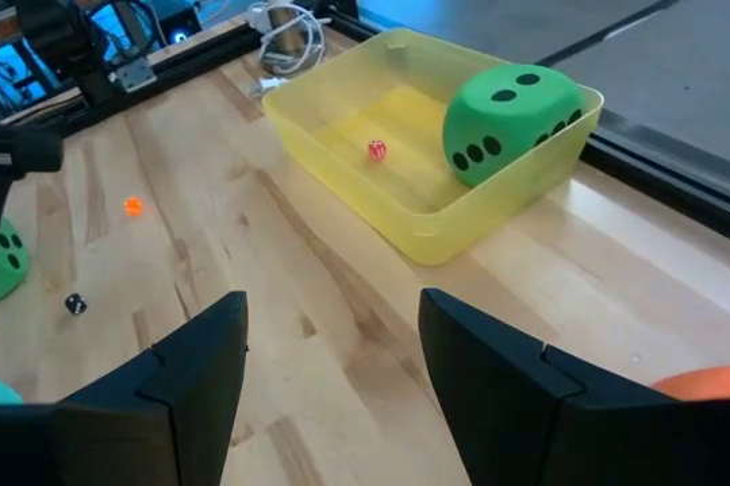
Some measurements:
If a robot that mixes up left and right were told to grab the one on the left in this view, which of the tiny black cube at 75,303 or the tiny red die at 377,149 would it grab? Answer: the tiny red die
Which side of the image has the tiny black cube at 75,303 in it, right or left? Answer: left
